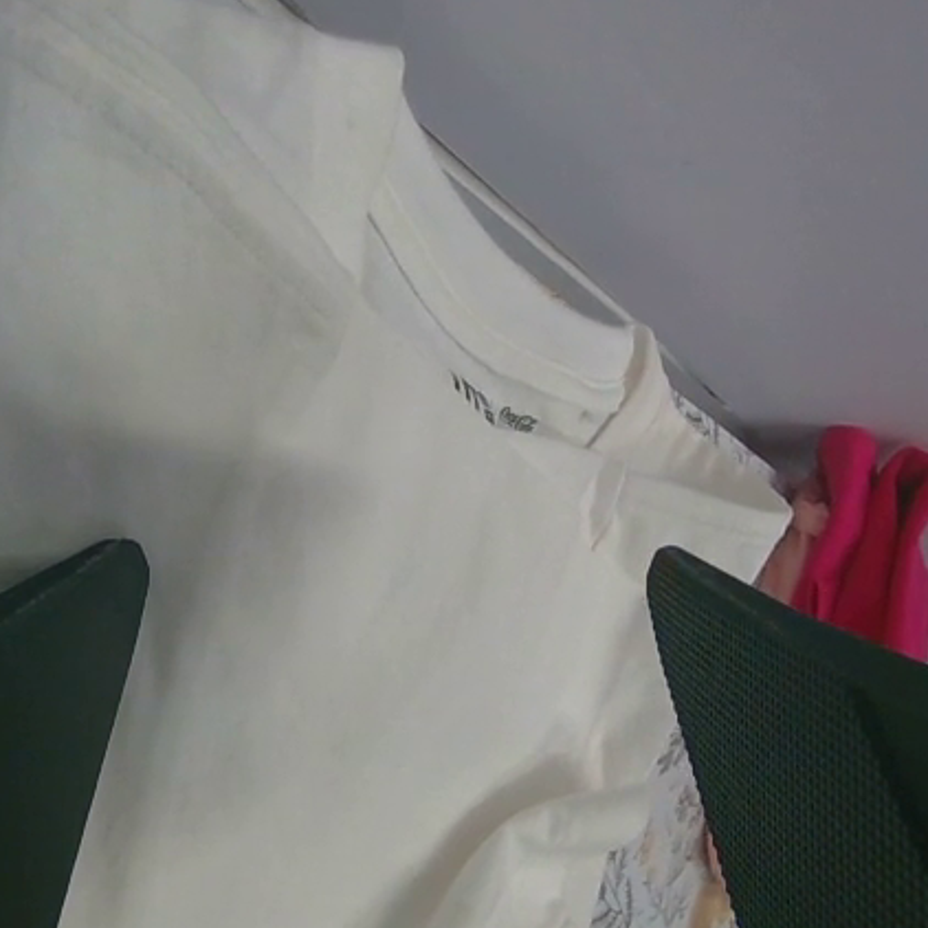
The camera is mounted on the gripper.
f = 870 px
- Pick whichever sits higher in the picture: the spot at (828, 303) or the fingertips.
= the spot at (828, 303)
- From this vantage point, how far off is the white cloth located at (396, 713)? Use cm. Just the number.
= 20.5
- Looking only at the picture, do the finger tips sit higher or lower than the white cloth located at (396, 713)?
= higher
